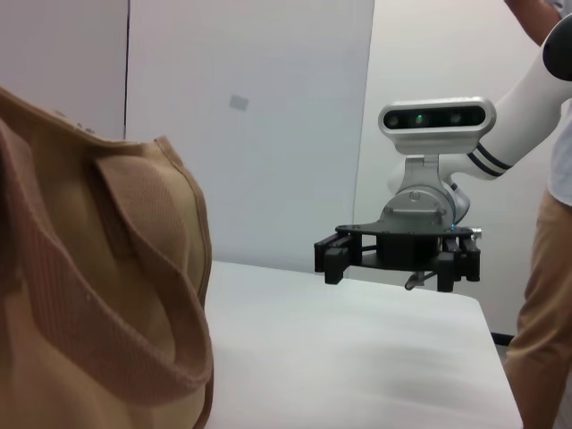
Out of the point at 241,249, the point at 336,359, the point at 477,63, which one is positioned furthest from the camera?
the point at 477,63

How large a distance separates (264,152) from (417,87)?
1671 millimetres

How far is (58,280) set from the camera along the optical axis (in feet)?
0.695

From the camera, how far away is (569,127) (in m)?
1.129

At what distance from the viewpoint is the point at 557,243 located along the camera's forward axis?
3.948 ft

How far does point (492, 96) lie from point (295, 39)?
171.5 cm

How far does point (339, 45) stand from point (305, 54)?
0.055 metres

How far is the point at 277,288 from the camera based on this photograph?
0.757 m

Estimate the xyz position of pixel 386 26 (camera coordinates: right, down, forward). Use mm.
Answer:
(461, -827, 2376)

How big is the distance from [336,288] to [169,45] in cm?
49.5

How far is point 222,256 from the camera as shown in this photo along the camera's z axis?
0.931 meters

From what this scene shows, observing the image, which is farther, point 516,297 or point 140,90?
point 516,297

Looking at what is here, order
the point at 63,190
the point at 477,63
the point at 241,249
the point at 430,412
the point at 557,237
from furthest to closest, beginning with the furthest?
the point at 477,63
the point at 557,237
the point at 241,249
the point at 430,412
the point at 63,190

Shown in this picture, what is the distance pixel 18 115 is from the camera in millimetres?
234

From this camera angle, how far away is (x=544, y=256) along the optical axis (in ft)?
4.043

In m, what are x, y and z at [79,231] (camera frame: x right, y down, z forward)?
(-0.104, 0.008, 0.283)

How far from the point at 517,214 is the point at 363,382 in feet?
7.630

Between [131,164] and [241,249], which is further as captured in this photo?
[241,249]

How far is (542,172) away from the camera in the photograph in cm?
250.8

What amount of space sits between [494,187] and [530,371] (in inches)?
56.52

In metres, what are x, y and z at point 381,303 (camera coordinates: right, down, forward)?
(0.132, 0.113, 0.713)

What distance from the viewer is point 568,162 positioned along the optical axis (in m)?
1.142

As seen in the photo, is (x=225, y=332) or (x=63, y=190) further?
(x=225, y=332)
